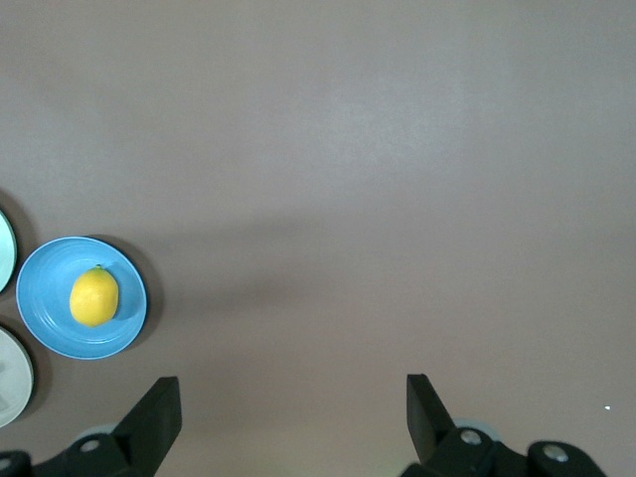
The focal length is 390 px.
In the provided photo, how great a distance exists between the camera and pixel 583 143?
22.71 inches

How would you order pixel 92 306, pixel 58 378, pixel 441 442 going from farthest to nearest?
pixel 58 378 → pixel 92 306 → pixel 441 442

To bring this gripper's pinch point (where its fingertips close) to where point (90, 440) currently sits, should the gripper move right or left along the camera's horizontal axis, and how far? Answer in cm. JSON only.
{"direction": "left", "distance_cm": 5.1}

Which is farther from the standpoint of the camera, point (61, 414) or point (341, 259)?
point (61, 414)

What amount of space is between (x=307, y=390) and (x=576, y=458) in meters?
0.59

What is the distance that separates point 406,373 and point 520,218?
1.011 feet

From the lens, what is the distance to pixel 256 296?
614 mm

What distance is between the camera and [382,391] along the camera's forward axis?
64.3 centimetres

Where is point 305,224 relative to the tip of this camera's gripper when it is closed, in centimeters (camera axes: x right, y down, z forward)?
(-1.2, -8.4, 43.1)

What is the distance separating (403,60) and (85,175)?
1.657 ft

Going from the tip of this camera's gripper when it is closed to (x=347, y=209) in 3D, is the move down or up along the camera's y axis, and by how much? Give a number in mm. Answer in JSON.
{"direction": "up", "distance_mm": 107}

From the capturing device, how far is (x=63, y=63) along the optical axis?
552 millimetres

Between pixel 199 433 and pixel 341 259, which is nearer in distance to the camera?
pixel 341 259

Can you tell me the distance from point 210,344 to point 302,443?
9.30 inches

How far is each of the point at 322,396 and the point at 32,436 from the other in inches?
19.63

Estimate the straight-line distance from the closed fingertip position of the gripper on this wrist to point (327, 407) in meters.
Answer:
0.53

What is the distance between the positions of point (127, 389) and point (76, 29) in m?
0.56

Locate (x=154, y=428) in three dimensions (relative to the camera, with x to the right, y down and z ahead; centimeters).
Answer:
(-5.4, 6.2, 12.5)

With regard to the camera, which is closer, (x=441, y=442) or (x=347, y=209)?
(x=441, y=442)

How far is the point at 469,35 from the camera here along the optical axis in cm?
55.0

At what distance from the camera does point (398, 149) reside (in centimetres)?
57.7

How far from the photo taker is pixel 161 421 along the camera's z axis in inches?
5.14

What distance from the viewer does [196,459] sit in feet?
2.17

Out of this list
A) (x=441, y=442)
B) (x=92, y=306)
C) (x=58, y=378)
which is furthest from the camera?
(x=58, y=378)

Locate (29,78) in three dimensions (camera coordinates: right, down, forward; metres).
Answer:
(-0.424, -0.236, 0.555)

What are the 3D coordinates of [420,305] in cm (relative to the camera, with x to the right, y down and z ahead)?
(16.2, 10.5, 61.8)

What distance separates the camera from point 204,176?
581mm
